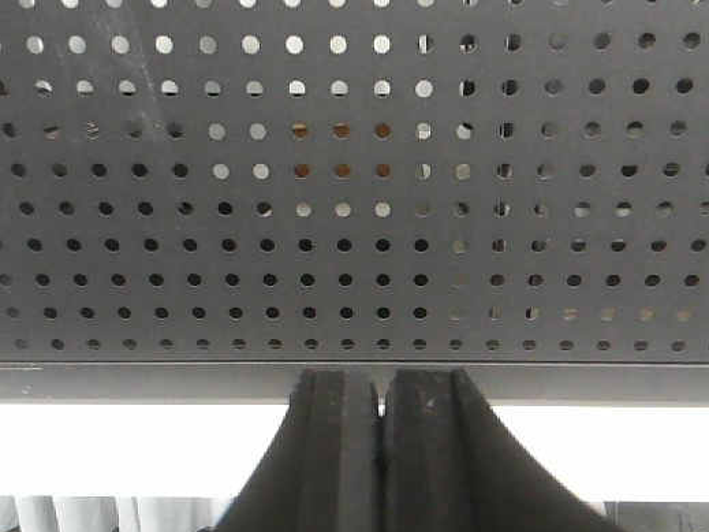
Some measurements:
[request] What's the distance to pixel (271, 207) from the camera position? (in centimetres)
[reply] 27.2 centimetres.
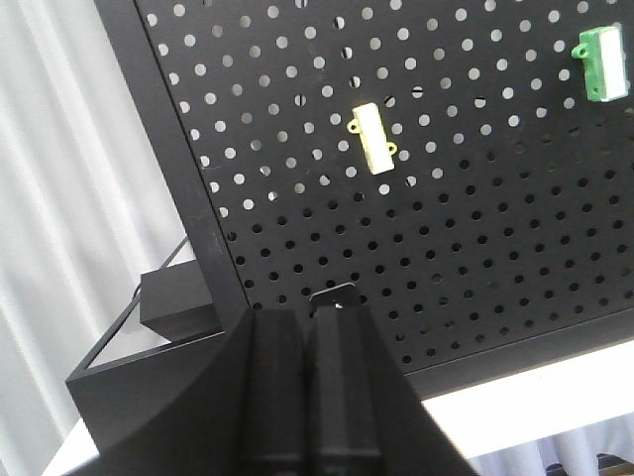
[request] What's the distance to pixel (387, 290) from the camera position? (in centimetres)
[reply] 29.7 centimetres.
